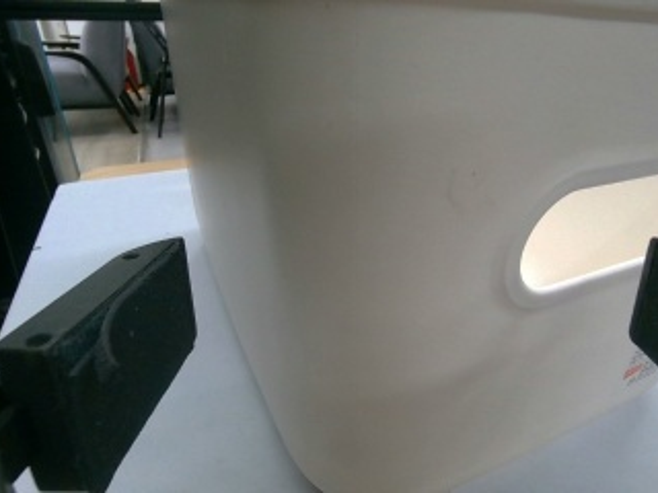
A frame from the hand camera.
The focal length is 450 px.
1. How far back from the lens is the surface at (212, 329)?
1. 244 cm 2. 53 cm 3. 25 cm 4. 114 cm
3
2. Judge whether the surface at (648, 54) lies more than 4 cm away from the camera.
1. No 2. Yes
2
3. How far is the surface at (630, 413) from me, looking through this camera?
1. 18 cm 2. 11 cm
1
4. Find the depth of the surface at (231, 409).
1. 20 cm 2. 14 cm 3. 44 cm 4. 30 cm
1
5. Say which is more distant from the camera: the surface at (305, 91) or the surface at (615, 442).
1. the surface at (615, 442) 2. the surface at (305, 91)
1
6. What is the distance between the camera and the surface at (342, 87)?
1. 16 cm 2. 2 cm 3. 4 cm 4. 8 cm
4
7. Any idea how far the surface at (615, 442) is from the surface at (305, 91)?
1. 33 cm 2. 19 cm
2
8. What distance separates the surface at (342, 87) from the surface at (630, 413)?
1. 70 cm 2. 132 cm 3. 20 cm 4. 37 cm
3
